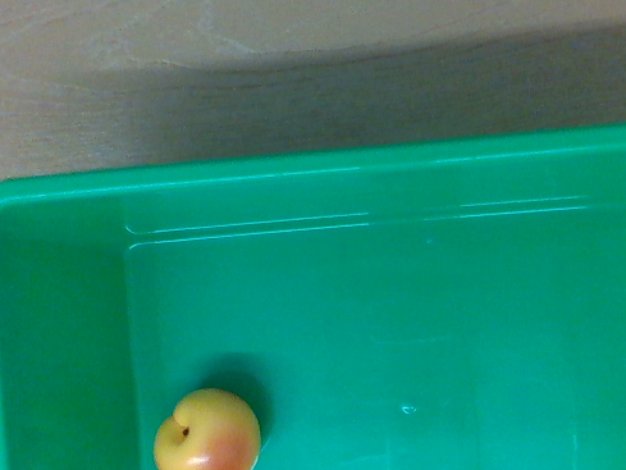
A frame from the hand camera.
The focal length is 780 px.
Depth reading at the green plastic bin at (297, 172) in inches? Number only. 14.0
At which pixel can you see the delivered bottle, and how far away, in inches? no delivered bottle in view
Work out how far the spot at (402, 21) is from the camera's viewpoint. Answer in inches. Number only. 18.8
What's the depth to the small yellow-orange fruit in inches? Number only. 17.2
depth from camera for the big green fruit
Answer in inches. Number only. not found
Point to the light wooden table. (172, 31)
